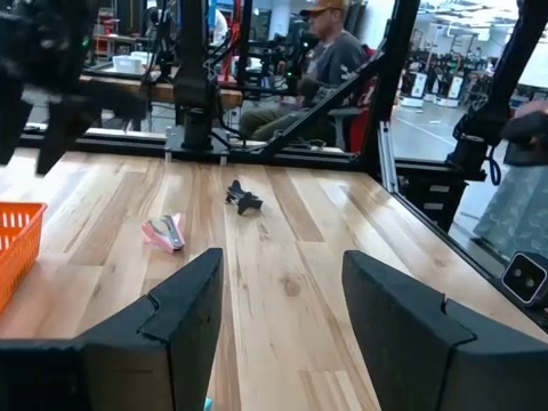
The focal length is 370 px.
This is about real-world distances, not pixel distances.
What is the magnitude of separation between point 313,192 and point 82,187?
1.251 feet

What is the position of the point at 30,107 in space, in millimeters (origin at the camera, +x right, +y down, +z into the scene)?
(-249, -100, 361)

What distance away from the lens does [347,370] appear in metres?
0.303

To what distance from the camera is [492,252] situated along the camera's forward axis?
8.620ft

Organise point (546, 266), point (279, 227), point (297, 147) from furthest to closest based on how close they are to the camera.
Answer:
point (297, 147) → point (279, 227) → point (546, 266)

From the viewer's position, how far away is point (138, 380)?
0.047 m

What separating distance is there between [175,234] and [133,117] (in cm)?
14.7

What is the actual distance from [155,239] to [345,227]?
0.271 m

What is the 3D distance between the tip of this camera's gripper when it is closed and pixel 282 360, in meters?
0.221

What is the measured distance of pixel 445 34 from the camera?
382.0cm

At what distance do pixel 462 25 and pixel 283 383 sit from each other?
4402 mm

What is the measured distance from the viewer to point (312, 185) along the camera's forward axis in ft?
2.284

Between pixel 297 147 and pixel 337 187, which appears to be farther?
pixel 297 147

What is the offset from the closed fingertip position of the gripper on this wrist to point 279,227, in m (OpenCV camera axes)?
(0.003, 0.011, 0.410)

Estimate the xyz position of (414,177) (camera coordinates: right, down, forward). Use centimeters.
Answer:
(30.9, -6.1, 83.1)

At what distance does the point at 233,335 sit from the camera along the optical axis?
0.320 m

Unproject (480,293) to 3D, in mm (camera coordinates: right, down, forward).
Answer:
(238, 103, 438)

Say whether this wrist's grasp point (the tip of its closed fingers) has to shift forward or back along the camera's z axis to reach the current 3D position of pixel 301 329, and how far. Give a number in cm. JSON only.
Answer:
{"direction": "forward", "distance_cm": 23.1}

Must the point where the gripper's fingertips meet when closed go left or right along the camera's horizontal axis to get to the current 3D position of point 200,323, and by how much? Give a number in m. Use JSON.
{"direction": "left", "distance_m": 0.019}

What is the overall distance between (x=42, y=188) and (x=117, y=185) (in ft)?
0.344

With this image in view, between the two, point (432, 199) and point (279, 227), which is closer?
point (279, 227)

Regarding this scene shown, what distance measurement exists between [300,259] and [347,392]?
0.607 ft

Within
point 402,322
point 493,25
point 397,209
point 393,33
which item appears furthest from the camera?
point 493,25

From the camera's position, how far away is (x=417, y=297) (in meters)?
0.076

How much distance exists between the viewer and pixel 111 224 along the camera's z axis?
1.521 ft

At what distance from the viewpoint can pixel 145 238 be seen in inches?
17.51

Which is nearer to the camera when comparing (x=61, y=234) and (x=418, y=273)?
(x=61, y=234)
